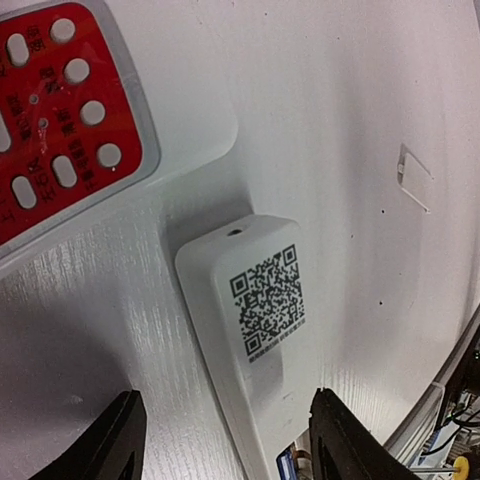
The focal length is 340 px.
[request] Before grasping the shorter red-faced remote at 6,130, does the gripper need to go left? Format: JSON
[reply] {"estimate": true}
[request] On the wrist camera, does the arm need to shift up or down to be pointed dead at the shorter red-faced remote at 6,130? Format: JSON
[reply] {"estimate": "up"}
